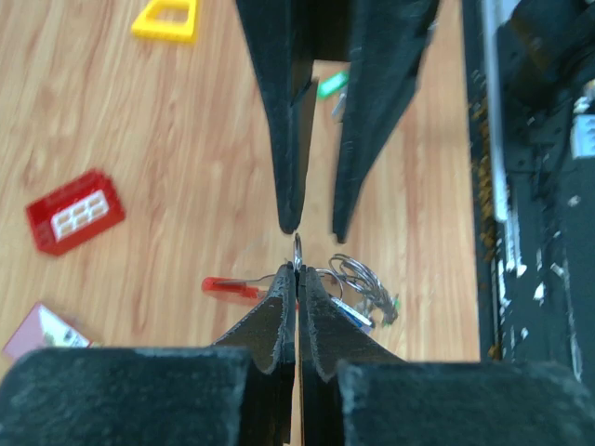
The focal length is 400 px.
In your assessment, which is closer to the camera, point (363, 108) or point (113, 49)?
point (363, 108)

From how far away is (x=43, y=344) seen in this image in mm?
434

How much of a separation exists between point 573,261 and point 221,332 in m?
0.368

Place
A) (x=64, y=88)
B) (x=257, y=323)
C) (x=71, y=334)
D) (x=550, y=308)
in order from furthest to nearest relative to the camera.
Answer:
(x=64, y=88)
(x=71, y=334)
(x=550, y=308)
(x=257, y=323)

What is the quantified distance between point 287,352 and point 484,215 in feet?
1.383

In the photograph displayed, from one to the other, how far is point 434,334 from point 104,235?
39.3 cm

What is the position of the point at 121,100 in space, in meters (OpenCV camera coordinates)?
(-0.239, -0.166, 0.546)

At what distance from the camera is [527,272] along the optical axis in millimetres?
404

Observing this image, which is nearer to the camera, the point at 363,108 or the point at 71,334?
the point at 363,108

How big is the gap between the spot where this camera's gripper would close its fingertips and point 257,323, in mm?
59

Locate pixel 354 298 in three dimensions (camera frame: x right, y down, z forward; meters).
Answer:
(0.060, 0.079, 0.420)

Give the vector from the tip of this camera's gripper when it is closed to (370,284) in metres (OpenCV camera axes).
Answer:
(0.076, 0.045, 0.268)

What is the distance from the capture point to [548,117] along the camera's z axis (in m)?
0.433

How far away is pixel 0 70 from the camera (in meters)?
0.597

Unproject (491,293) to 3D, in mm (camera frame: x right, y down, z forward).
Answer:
(202, 73, 414)

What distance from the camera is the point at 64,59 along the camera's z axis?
58.6cm

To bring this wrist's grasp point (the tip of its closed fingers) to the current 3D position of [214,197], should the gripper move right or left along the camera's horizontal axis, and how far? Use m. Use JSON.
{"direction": "left", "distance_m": 0.099}

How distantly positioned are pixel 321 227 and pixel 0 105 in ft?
1.640

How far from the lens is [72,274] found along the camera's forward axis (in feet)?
1.567

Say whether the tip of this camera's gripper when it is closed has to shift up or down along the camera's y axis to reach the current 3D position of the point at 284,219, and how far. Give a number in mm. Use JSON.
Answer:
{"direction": "up", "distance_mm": 20}

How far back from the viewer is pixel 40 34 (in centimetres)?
60.8

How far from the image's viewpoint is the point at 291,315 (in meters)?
0.097

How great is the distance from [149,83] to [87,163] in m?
0.136

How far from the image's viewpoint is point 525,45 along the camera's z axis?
371mm

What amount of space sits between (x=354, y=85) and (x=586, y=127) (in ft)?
1.464

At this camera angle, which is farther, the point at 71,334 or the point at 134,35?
the point at 134,35

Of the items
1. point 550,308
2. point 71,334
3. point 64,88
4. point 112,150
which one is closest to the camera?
point 550,308
